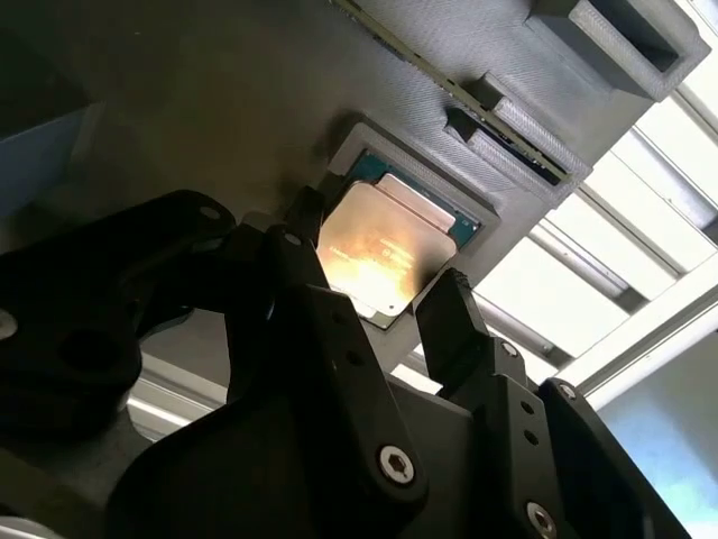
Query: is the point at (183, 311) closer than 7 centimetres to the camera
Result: No.
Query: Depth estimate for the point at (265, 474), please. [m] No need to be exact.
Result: Approx. 0.06 metres.
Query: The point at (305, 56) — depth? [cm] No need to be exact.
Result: Approx. 13 centimetres.
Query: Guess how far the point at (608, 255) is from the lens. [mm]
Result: Approx. 174 millimetres.
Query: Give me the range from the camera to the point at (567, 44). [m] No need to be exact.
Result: Approx. 0.12 metres.
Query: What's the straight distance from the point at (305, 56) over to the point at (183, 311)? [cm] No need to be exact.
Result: Approx. 8 centimetres.
